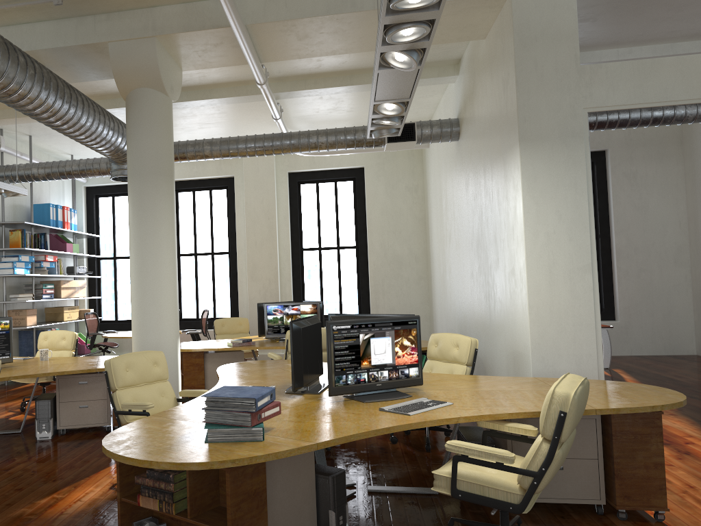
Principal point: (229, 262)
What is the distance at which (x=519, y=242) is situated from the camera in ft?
18.4

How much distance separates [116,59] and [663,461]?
226 inches

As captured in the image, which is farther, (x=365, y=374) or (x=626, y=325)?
(x=626, y=325)

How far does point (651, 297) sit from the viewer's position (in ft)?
37.5

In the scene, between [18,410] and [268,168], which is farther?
[268,168]

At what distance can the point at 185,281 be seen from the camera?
19.7 metres

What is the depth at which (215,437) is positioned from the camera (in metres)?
3.16

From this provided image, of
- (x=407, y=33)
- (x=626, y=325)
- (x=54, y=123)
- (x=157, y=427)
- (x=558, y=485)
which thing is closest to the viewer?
(x=407, y=33)

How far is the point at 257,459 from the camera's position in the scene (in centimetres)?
288

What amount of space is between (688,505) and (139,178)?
5.33 metres

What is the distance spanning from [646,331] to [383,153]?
5.96 meters

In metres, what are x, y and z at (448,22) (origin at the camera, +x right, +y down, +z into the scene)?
(2.21, -2.43, 6.12)

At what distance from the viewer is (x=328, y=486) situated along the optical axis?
3567 millimetres

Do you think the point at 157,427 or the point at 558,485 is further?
the point at 558,485

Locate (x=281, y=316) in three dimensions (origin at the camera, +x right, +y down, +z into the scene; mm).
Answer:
(751, 780, 8809)

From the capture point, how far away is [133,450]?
3.06 m

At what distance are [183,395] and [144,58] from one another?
11.4 feet

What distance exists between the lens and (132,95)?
21.5 feet

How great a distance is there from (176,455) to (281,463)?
0.72m

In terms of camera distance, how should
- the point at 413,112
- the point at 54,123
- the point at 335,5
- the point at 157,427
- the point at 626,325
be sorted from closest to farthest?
the point at 157,427, the point at 335,5, the point at 54,123, the point at 413,112, the point at 626,325

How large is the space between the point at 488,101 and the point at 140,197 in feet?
12.8

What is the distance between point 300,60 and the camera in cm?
785

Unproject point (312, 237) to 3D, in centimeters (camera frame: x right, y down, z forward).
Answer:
(276, -85, 2015)
